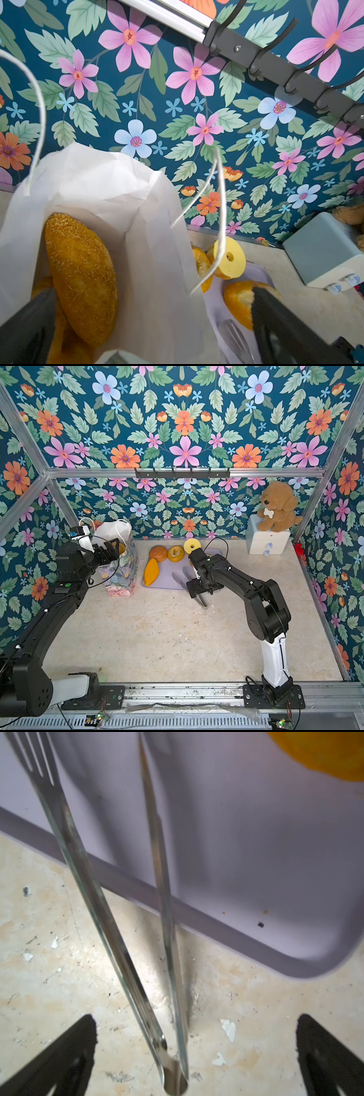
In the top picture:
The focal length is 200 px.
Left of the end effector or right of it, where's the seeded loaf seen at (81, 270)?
left

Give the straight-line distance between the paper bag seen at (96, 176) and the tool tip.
151 millimetres

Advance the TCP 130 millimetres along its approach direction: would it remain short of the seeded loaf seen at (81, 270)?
no

